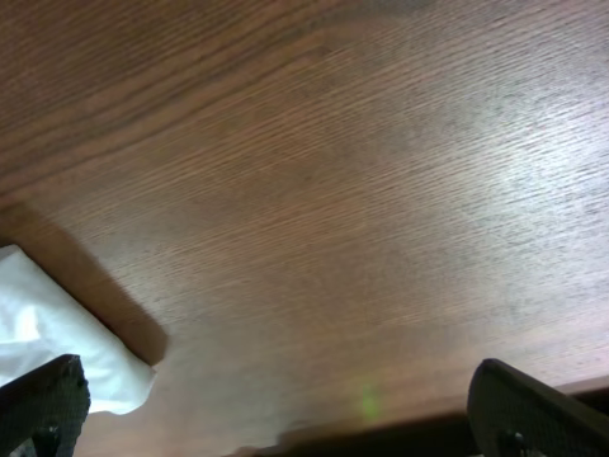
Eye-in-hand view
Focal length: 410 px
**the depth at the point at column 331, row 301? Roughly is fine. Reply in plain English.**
The distance from the camera to the point at column 331, row 301 is 27 cm.

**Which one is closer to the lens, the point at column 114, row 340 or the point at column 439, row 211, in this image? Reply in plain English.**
Of the point at column 114, row 340 and the point at column 439, row 211, nearest the camera position is the point at column 439, row 211.

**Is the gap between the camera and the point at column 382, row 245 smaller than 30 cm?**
yes

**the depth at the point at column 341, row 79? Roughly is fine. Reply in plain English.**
Along the camera's viewing axis, the point at column 341, row 79 is 19 cm out.

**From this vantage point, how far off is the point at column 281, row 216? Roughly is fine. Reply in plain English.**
The estimated depth of the point at column 281, row 216 from the camera is 23 cm.

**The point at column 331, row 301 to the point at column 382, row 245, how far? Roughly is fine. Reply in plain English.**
From the point at column 331, row 301 to the point at column 382, row 245 it is 5 cm.

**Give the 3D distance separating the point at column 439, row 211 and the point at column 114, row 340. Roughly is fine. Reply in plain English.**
The point at column 439, row 211 and the point at column 114, row 340 are 23 cm apart.

